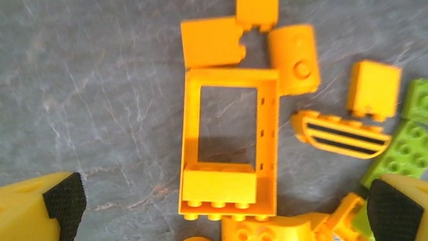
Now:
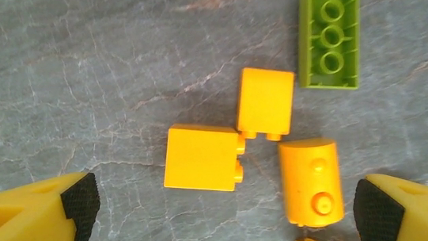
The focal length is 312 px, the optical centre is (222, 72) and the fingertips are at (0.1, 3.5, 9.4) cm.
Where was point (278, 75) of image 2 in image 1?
out of view
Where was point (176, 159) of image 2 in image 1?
[191, 45]
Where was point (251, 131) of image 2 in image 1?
[248, 21]
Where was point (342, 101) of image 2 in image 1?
[320, 2]
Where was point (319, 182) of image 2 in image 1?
[299, 53]
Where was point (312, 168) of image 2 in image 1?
[293, 42]
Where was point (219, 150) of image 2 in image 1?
[223, 33]
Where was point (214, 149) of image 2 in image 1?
[219, 30]
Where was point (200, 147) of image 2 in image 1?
[208, 29]
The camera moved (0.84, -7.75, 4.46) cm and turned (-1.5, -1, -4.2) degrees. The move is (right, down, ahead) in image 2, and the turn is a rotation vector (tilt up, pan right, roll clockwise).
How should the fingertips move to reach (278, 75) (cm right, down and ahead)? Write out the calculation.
Match in image 1: out of view, so can't triangulate
Estimated depth ≈ 19.2 cm
Right of the camera = (x - centre x) · depth / focal length = (278 - 222) · 19.2 / 312 = 3.4 cm
Down from the camera = (y - centre y) · depth / focal length = (75 - 72) · 19.2 / 312 = 0.2 cm
Offset = (right, down, depth) - fingertips = (3.4, 0.2, 19.2) - (0.1, 3.5, 9.4) = (3.3, -3.3, 9.8) cm
Between the fingers? no
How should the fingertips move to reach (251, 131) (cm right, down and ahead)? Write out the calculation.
Match in image 1: (248, 21)
Lens distortion: small
With the camera's turn undone = (248, 21) rotated by (1.5, 1, 4.2) degrees = (258, 15)
Disparity in y = 15 - 131 = -116 px
Pixels from centre = 15 - 72 = -57 px
Depth = (focal length · move down - pixels from centre · move ahead) / disparity = (312 · (-7.75) - (-57) · 4.46) / (-116) = (-2418 - (-254.22)) / (-116) = -2163.78 / (-116) = 18.7 cm
Right of the camera = (x - centre x) · depth / focal length = (251 - 222) · 18.7 / 312 = 1.7 cm
Down from the camera = (y - centre y) · depth / focal length = (131 - 72) · 18.7 / 312 = 3.5 cm
Offset = (right, down, depth) - fingertips = (1.7, 3.5, 18.7) - (0.1, 3.5, 9.4) = (1.6, 0.0, 9.3) cm
Between the fingers? no
